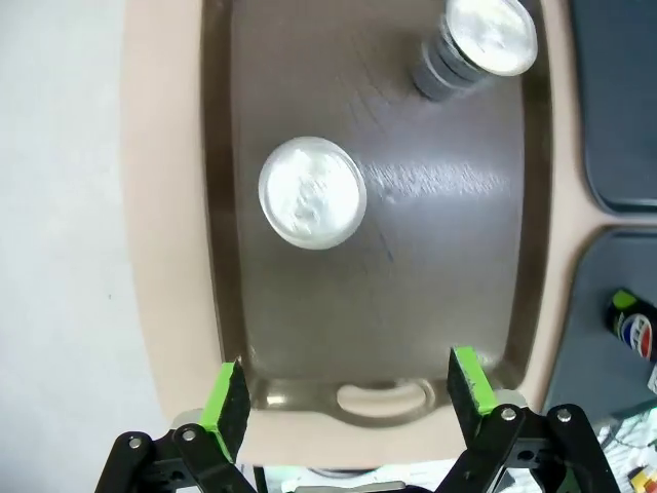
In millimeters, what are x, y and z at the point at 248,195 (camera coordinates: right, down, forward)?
(-71, -57, 295)

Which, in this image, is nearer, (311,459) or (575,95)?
(575,95)

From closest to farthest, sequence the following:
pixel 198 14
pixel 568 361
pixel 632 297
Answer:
1. pixel 198 14
2. pixel 632 297
3. pixel 568 361

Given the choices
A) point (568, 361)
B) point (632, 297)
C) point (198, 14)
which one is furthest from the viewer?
point (568, 361)

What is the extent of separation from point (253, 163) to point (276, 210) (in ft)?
0.405

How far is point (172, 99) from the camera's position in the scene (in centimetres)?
27.1

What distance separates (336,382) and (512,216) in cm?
22.6

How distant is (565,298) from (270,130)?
324mm

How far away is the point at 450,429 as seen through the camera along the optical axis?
0.373 metres

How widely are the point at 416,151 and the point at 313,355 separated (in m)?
0.203

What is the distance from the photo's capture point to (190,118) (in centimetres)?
27.7

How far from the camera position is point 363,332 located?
0.331 meters

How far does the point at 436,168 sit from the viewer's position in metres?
0.290

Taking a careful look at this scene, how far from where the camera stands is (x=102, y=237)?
0.305 m

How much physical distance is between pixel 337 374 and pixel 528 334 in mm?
188

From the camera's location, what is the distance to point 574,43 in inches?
10.09

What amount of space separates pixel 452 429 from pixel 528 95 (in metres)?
0.349

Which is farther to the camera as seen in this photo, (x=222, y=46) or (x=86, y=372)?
(x=86, y=372)

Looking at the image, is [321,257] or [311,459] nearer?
[321,257]

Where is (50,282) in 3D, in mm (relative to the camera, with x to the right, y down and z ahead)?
(-310, 19, 319)

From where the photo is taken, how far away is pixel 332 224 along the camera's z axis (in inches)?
7.25

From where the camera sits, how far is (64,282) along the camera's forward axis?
319mm

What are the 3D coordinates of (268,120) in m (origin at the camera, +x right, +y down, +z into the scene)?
(-0.054, -0.115, 0.278)
